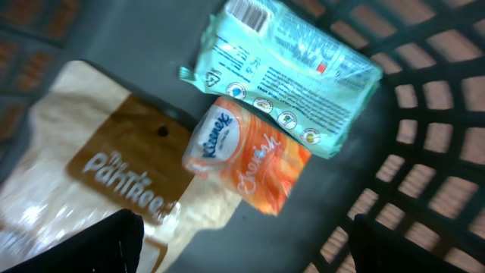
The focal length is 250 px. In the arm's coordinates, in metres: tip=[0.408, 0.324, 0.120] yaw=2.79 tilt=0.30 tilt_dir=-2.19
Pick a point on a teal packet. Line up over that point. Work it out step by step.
Teal packet: at (273, 64)
Where the gripper would land: (234, 178)
Error right in the picture ≈ 0.022 m
Error up in the picture ≈ 0.068 m
Picture right, in the arm's axes = (cos(yaw), sin(yaw)) = (cos(2.79), sin(2.79)) = (-0.939, 0.344)
Picture up, in the arm's axes = (-sin(yaw), cos(yaw)) = (-0.344, -0.939)
Move = error right × picture right + error up × picture up = 0.022 × (-0.939, 0.344) + 0.068 × (-0.344, -0.939) = (-0.044, -0.056) m
New position = tip + move = (0.408, 0.324) + (-0.044, -0.056) = (0.364, 0.268) m
Distance to move = √((-0.044)² + (-0.056)²) = 0.071 m
Lined up to begin with (within 0.02 m)? 0.071 ≥ 0.02, so no
